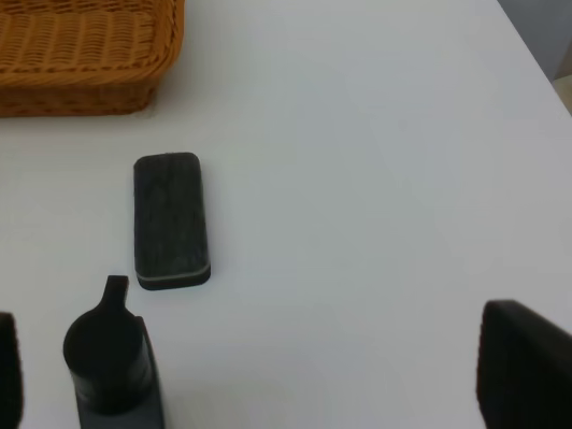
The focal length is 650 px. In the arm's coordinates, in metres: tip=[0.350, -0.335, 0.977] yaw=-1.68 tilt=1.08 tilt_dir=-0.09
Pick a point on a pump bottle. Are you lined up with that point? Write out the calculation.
Pump bottle: at (111, 354)
Spot straight below the gripper: below the image
Error right in the image ≈ -0.052 m
Error up in the image ≈ 0.056 m
Image right, in the arm's axes = (cos(yaw), sin(yaw)) = (cos(-1.68), sin(-1.68)) = (-0.109, -0.994)
Image up, in the arm's axes = (-sin(yaw), cos(yaw)) = (0.994, -0.109)
Move = error right * image right + error up * image up = -0.052 * (-0.109, -0.994) + 0.056 * (0.994, -0.109) = (0.061, 0.046) m
Target = tip + move = (0.350, -0.335) + (0.061, 0.046) = (0.411, -0.289) m
Distance to move = sqrt(0.061^2 + 0.046^2) = 0.076 m
Lined up (within 0.02 m)? 0.076 >= 0.02, so no
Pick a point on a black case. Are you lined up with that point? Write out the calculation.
Black case: at (171, 219)
Spot straight below the gripper: below the image
Error right in the image ≈ -0.049 m
Error up in the image ≈ 0.209 m
Image right, in the arm's axes = (cos(yaw), sin(yaw)) = (cos(-1.68), sin(-1.68)) = (-0.109, -0.994)
Image up, in the arm's axes = (-sin(yaw), cos(yaw)) = (0.994, -0.109)
Move = error right * image right + error up * image up = -0.049 * (-0.109, -0.994) + 0.209 * (0.994, -0.109) = (0.213, 0.026) m
Target = tip + move = (0.350, -0.335) + (0.213, 0.026) = (0.563, -0.309) m
Distance to move = sqrt(0.213^2 + 0.026^2) = 0.215 m
Lined up (within 0.02 m)? 0.215 >= 0.02, so no
